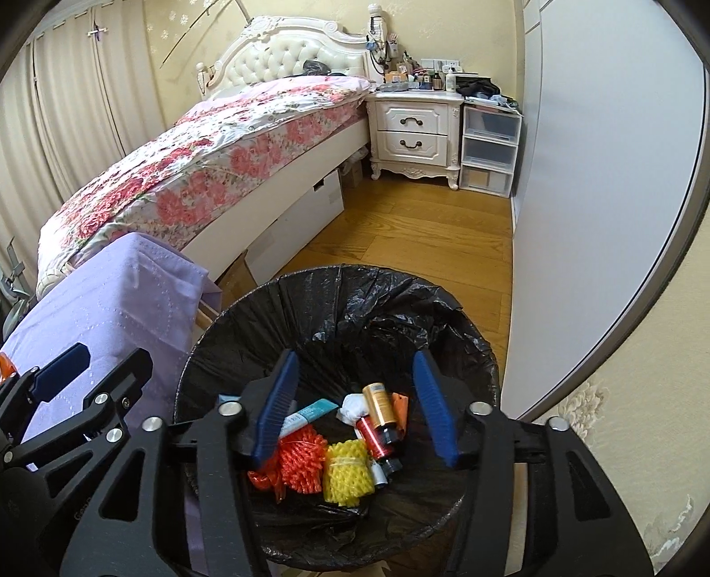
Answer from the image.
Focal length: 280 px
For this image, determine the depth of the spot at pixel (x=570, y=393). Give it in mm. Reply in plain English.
The spot at pixel (x=570, y=393) sits 274 millimeters from the camera.
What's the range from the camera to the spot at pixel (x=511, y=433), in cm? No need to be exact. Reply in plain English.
In camera coordinates, the spot at pixel (x=511, y=433) has a depth of 6 centimeters.
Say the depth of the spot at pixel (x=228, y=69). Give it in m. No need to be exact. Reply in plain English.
The spot at pixel (x=228, y=69) has a depth from the camera of 1.67 meters.
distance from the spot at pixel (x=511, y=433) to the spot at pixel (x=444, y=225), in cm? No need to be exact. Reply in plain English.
distance from the spot at pixel (x=511, y=433) to the spot at pixel (x=444, y=225) is roughly 131 centimeters
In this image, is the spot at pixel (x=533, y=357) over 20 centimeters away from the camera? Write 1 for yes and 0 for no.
1
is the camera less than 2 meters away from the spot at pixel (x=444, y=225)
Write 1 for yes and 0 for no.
1
